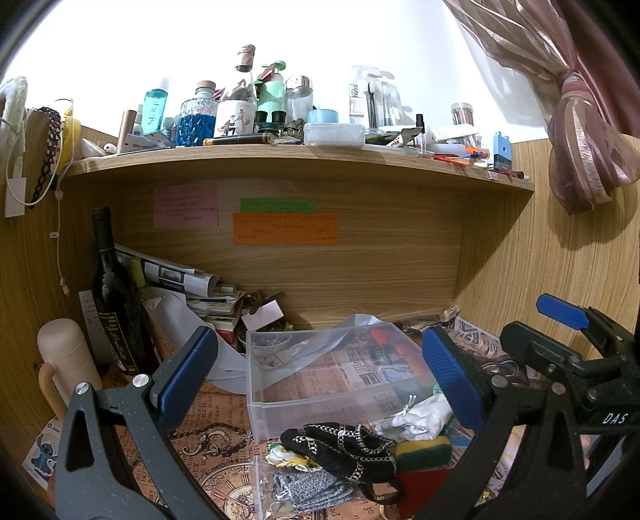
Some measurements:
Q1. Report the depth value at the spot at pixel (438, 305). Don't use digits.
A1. five hundred sixty-seven millimetres

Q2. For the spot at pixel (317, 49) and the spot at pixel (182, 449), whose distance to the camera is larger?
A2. the spot at pixel (317, 49)

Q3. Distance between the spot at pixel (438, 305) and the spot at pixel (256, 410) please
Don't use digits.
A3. five hundred nine millimetres

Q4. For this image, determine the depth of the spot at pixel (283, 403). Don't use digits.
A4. two hundred twenty-four millimetres

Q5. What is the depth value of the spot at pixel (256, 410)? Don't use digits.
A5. two hundred fifteen millimetres

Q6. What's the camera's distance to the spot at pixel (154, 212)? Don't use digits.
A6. four hundred thirteen millimetres

